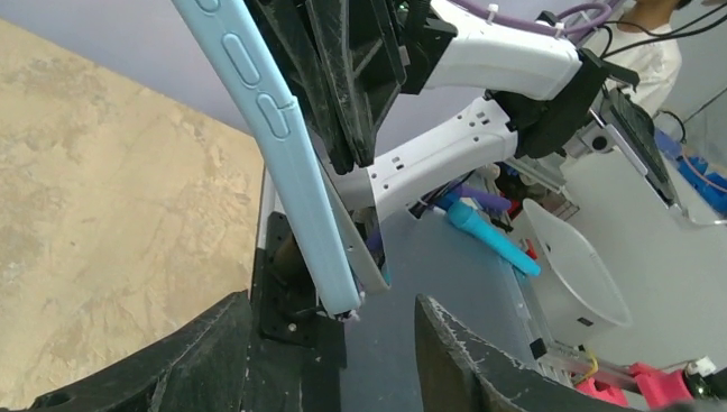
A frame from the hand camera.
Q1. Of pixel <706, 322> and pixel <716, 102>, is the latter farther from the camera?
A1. yes

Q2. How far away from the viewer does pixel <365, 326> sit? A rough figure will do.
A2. ~2 feet

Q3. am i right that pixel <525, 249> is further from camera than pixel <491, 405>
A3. yes

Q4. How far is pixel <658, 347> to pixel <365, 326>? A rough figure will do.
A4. ~7 feet

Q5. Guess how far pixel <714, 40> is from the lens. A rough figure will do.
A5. ~8 feet

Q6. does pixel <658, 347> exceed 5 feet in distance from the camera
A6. yes

